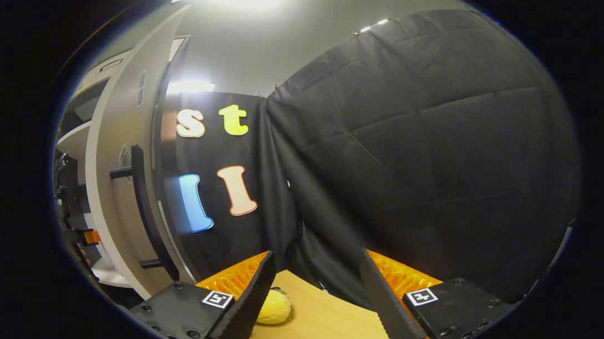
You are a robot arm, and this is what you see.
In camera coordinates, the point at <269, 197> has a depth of 106 cm.
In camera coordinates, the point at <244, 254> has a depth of 81 cm.
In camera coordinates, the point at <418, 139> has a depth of 52 cm.
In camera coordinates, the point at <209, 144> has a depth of 93 cm.
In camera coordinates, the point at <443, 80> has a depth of 41 cm.
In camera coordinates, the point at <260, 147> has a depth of 119 cm.
